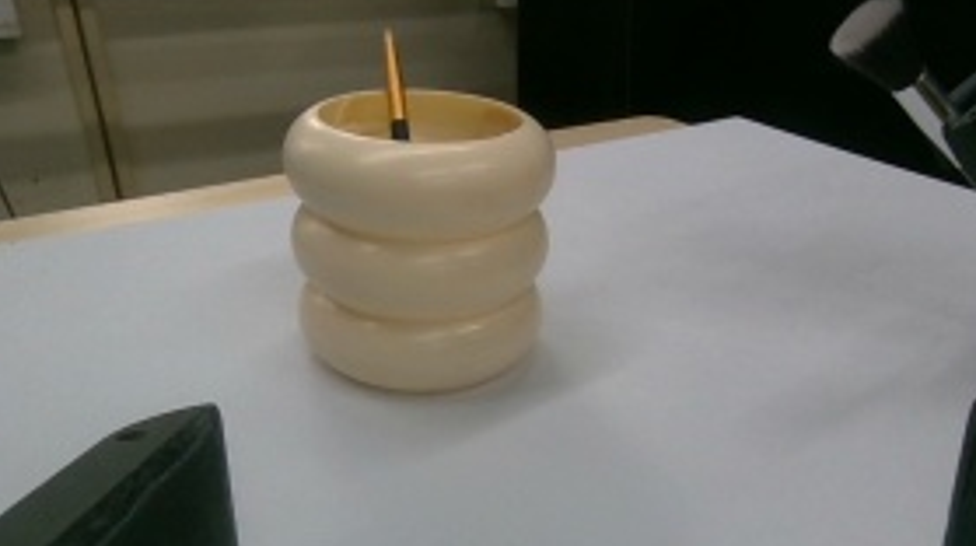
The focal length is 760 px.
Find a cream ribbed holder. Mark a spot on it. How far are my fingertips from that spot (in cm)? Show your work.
Where the fingertips would meet: pixel (579, 432), depth ≈ 11.4 cm
Cream ribbed holder: pixel (418, 222), depth ≈ 26.0 cm
Forward = object depth − fingertip depth = 26.0 − 11.4 = 14.6 cm
Right of the fingertips ≈ -4.3 cm
Down from the fingertips ≈ -6.2 cm
Total distance = √(forward² + right² + down²) = √(14.6² + (-4.3)² + (-6.2)²) = 16.4 cm
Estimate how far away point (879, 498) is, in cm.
26.8
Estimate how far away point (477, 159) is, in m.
0.26
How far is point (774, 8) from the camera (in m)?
1.25
